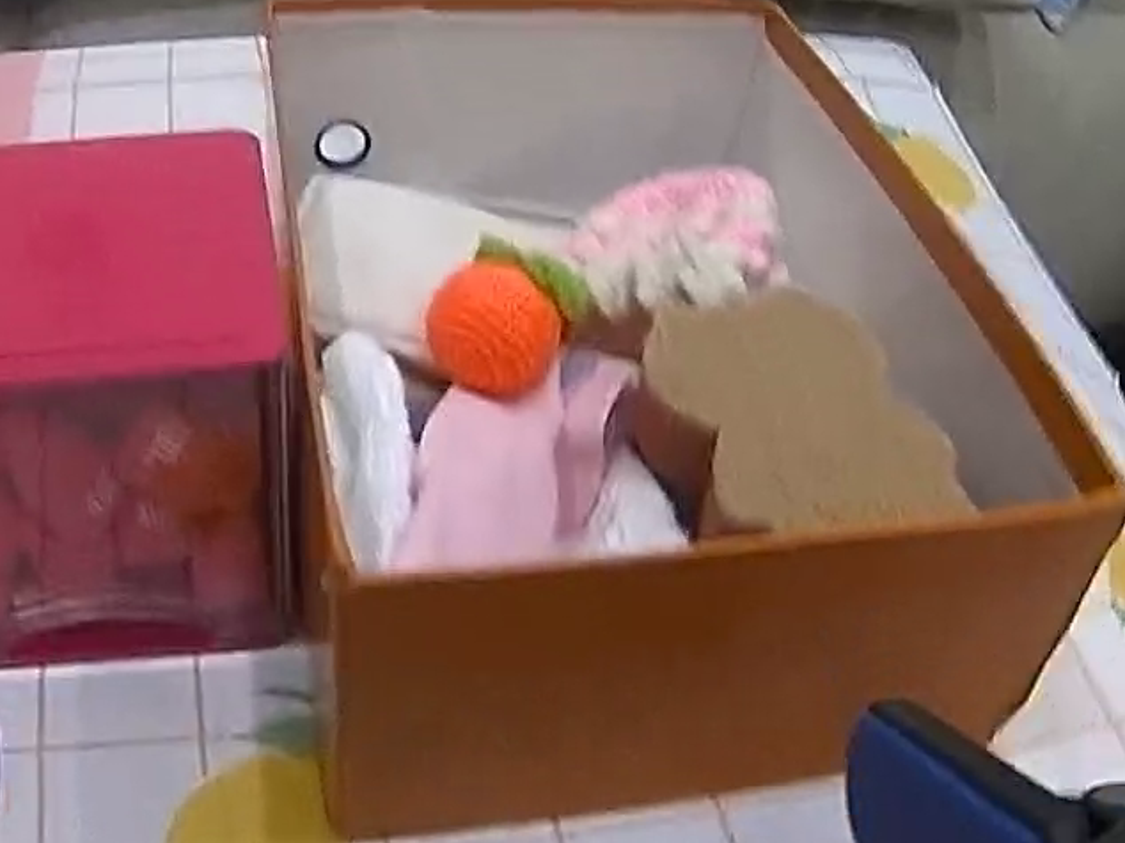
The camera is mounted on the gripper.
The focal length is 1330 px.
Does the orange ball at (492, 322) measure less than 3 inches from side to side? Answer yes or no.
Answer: yes
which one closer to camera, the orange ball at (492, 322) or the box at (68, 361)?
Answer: the box
